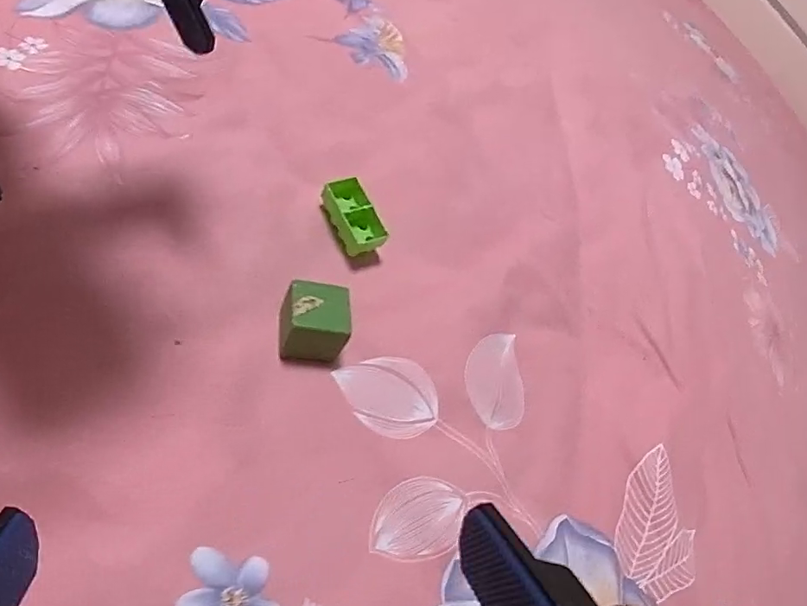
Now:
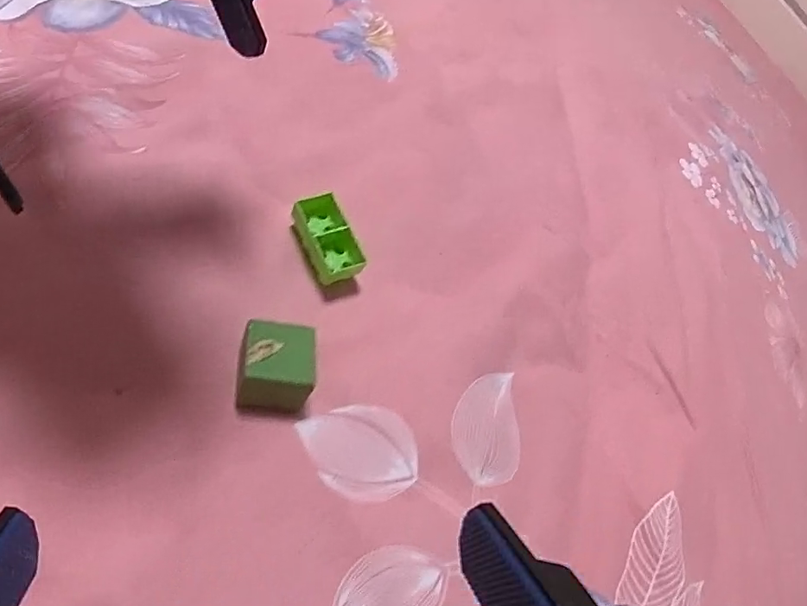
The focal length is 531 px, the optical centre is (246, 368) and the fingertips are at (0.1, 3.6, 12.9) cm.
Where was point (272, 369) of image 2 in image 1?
[315, 321]
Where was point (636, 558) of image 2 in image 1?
[632, 502]
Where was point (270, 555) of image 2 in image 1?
[316, 484]
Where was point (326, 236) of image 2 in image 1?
[352, 213]
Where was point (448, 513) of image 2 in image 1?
[465, 450]
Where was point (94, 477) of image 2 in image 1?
[156, 419]
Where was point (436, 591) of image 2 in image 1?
[459, 518]
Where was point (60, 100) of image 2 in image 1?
[108, 91]
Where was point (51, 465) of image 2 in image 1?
[113, 410]
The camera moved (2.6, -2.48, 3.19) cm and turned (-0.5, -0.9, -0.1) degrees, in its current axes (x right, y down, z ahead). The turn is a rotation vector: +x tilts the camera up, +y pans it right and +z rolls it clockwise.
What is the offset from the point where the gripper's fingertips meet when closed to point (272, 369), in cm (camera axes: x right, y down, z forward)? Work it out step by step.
Match in image 1: (315, 321)
Lens distortion: small
Corrected for the turn = (315, 321) rotated by (0.5, 0.9, 0.1) degrees = (324, 316)
Parallax in y = 316 − 369 = -53 px
Pixels from centre = 316 − 368 = -52 px
Depth = (focal length × move down − pixels from centre × move ahead) ÷ parallax = (531 × (-2.48) − (-52) × 3.19) ÷ (-53) = (-1316.88 − (-165.88)) ÷ (-53) = -1151 ÷ (-53) = 21.7 cm
Right of the camera = (x − centre x) × depth ÷ focal length = (272 − 246) × 21.7 ÷ 531 = 1.1 cm
Down from the camera = (y − centre y) × depth ÷ focal length = (369 − 368) × 21.7 ÷ 531 = 0.0 cm
From the fingertips = (right, down, depth) − fingertips = (1.1, 0.0, 21.7) − (0.1, 3.6, 12.9) = (1.0, -3.6, 8.8) cm
Between the fingers? no
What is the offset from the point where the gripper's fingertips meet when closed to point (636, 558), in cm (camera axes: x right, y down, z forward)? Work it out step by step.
Match in image 1: (632, 502)
Lens distortion: too large to triangulate
Estimated depth ≈ 22.6 cm
Right of the camera ≈ 22.1 cm
Down from the camera ≈ 10.8 cm
From the fingertips = (right, down, depth) − fingertips = (22.1, 10.8, 22.6) − (0.1, 3.6, 12.9) = (22.0, 7.2, 9.7) cm
Between the fingers? no
